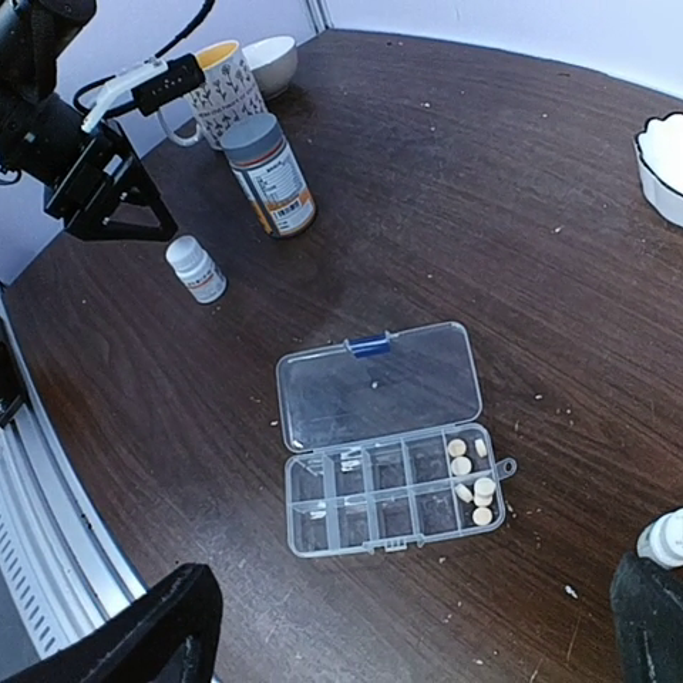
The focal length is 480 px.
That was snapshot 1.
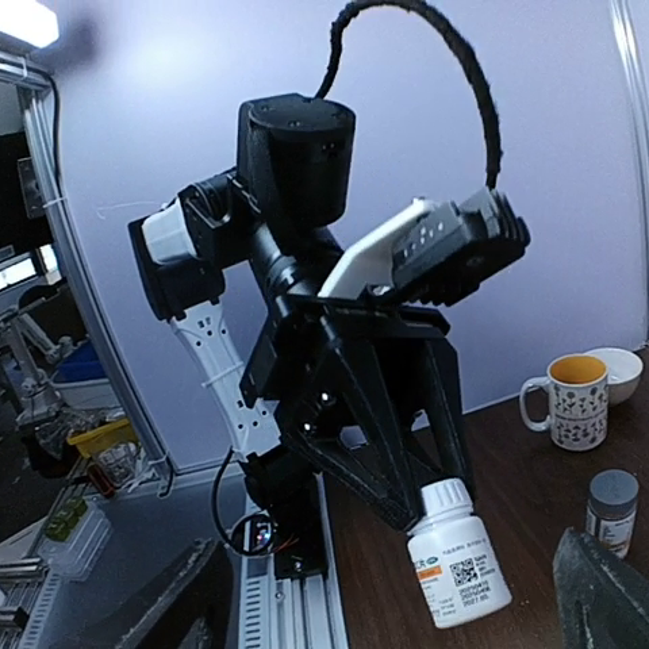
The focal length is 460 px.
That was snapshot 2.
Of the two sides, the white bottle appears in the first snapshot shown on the left.
